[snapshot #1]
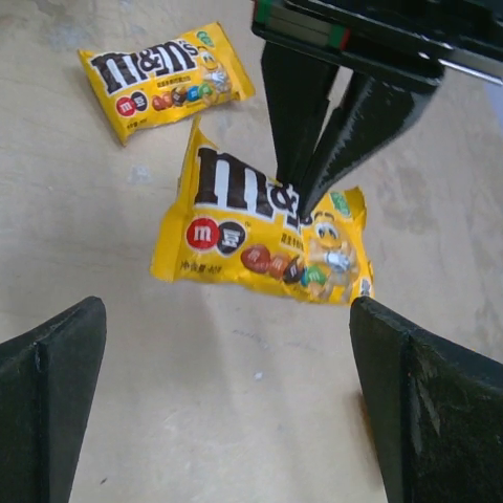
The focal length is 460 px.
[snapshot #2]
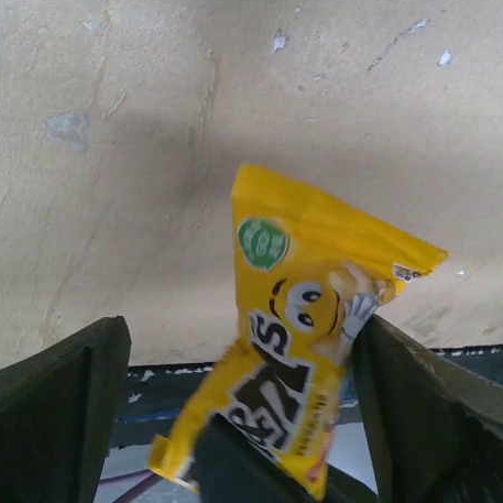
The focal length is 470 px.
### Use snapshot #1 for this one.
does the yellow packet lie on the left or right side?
left

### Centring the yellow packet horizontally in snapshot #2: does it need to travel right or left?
left

